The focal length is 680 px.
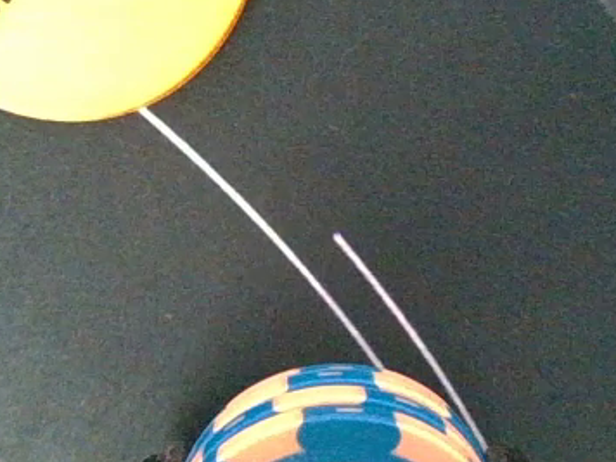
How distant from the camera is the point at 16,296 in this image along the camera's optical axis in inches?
3.63

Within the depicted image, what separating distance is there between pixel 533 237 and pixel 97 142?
2.32 inches

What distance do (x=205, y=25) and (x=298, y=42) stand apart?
0.039 feet

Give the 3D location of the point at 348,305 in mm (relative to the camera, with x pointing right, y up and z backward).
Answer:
(6, -10, -93)

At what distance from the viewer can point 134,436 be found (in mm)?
96

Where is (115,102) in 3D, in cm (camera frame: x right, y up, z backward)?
(-2.4, 1.6, -8.5)

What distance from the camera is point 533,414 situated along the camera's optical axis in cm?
9.6

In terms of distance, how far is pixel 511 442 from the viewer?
9.7cm

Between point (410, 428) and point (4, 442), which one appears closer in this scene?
point (410, 428)

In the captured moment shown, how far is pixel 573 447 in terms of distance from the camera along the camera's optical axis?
9.7 cm

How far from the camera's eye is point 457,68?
87 mm

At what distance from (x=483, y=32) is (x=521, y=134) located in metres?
0.014

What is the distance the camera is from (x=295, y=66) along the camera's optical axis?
8.7 cm

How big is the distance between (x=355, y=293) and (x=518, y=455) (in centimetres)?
3.0

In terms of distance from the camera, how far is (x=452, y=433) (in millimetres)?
80

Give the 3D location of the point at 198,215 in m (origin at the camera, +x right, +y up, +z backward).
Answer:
(-0.015, 0.002, -0.090)

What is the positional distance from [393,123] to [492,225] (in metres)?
0.019

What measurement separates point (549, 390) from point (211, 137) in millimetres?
58

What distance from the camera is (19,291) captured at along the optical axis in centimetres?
9.2
